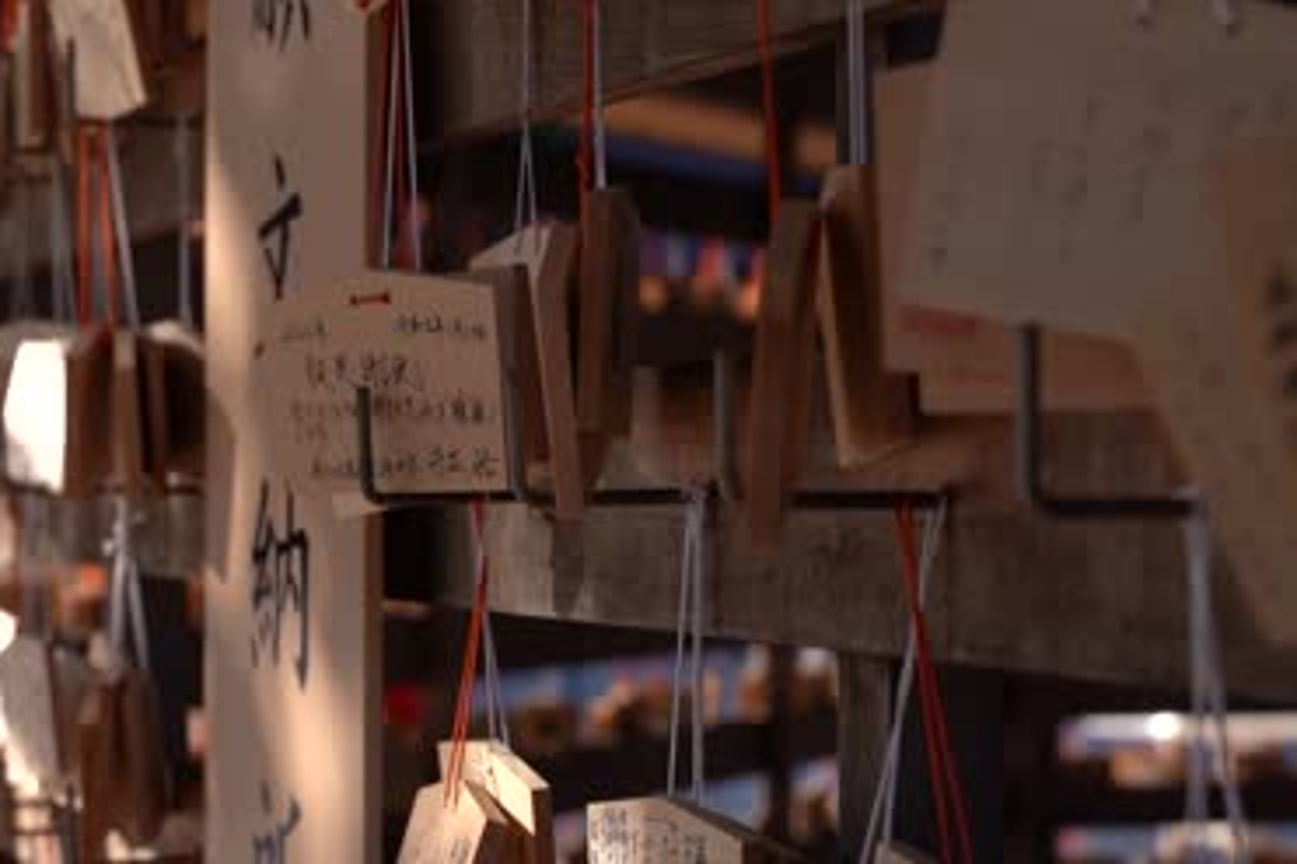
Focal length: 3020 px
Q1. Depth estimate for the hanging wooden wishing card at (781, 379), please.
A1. It's 0.98 m away.

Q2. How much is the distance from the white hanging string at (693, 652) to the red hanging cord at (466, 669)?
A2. About 0.16 m apart.

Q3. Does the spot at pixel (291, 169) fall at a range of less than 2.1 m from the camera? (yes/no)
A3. yes

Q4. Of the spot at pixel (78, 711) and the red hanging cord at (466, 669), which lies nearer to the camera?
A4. Should be the red hanging cord at (466, 669).

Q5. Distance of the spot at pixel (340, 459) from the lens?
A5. Approximately 1.26 m.

